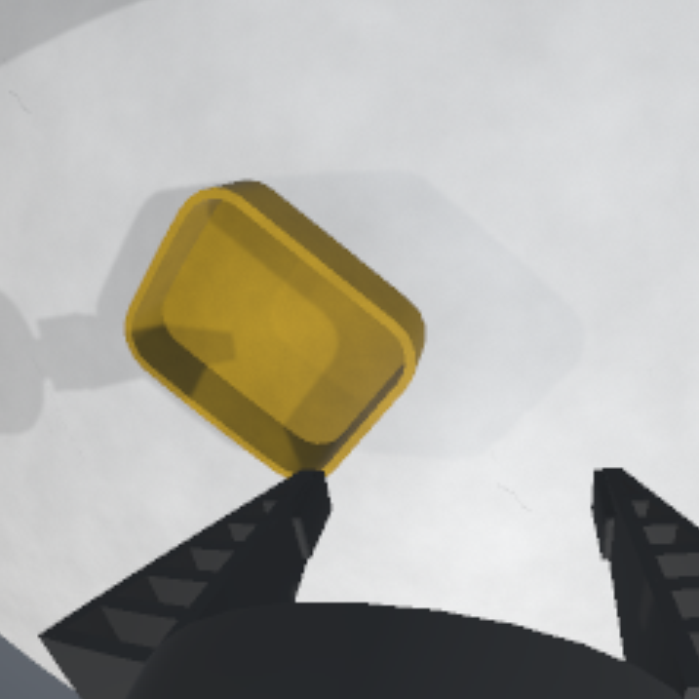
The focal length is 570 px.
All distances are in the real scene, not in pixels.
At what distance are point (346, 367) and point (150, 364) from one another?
9.1 cm

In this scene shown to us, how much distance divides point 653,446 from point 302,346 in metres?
0.171

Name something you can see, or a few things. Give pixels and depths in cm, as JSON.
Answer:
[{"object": "tray", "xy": [273, 329], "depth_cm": 25.9}]

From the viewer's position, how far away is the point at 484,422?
0.830 feet

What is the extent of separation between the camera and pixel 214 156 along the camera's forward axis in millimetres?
240

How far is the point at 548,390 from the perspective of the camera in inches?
9.42

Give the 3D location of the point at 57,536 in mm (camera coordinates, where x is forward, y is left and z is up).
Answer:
(370, 224, -126)

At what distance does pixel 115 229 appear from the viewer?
265 millimetres

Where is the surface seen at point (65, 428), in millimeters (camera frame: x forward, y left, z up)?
(324, 179, -43)

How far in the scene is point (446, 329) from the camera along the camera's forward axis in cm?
24.1

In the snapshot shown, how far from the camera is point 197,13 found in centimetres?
21.8

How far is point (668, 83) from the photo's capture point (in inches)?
7.09

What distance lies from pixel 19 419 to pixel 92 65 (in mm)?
218

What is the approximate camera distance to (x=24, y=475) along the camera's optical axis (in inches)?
13.91
